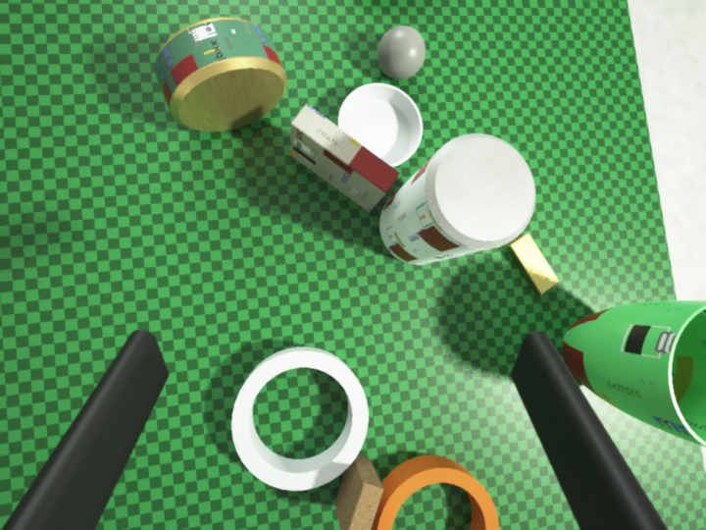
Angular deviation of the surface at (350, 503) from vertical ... 1 deg
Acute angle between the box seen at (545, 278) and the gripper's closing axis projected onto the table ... 56 deg
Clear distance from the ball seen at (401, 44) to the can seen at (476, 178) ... 9.2 centimeters
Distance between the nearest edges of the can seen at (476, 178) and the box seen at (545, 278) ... 5.1 centimeters
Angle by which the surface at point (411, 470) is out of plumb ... 1 deg
